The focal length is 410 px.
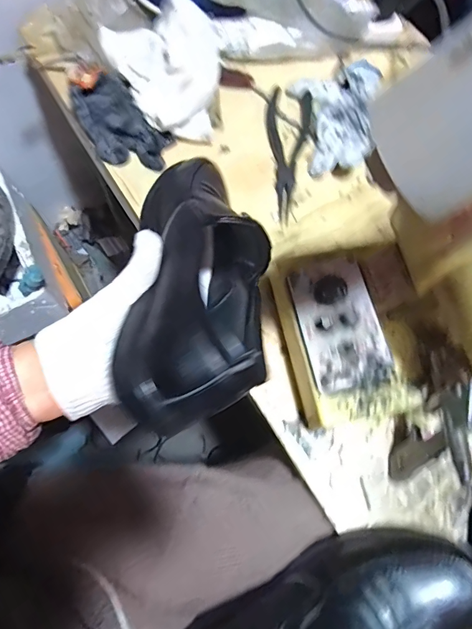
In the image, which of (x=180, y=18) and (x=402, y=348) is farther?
(x=180, y=18)

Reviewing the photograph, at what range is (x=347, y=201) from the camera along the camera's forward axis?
507mm

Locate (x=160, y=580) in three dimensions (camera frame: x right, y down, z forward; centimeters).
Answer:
(-6.5, 22.9, 35.8)

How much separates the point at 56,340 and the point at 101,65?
0.392 m

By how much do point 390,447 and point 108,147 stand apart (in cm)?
46.0

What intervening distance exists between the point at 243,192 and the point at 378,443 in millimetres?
312

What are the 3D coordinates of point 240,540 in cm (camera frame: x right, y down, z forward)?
(0.4, 20.5, 37.5)

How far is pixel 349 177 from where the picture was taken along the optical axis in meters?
0.516

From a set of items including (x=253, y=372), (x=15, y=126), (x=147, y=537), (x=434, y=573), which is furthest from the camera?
(x=15, y=126)

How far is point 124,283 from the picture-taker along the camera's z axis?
30.4cm

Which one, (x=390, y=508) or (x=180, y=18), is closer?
(x=390, y=508)

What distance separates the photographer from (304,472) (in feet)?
1.308

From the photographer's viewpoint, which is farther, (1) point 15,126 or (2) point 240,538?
(1) point 15,126

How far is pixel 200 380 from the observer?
24.2 centimetres

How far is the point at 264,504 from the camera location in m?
0.386

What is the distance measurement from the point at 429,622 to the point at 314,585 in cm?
8.6

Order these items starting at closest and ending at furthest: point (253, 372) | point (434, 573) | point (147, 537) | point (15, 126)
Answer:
point (253, 372) → point (434, 573) → point (147, 537) → point (15, 126)

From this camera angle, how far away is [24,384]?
11.28 inches

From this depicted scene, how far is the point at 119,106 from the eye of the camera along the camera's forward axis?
19.67 inches

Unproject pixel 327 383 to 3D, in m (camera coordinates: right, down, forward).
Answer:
(0.079, 0.059, 0.355)

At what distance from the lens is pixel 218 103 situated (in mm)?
528

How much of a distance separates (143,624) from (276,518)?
0.464 ft

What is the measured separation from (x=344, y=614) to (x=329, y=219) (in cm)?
38.4
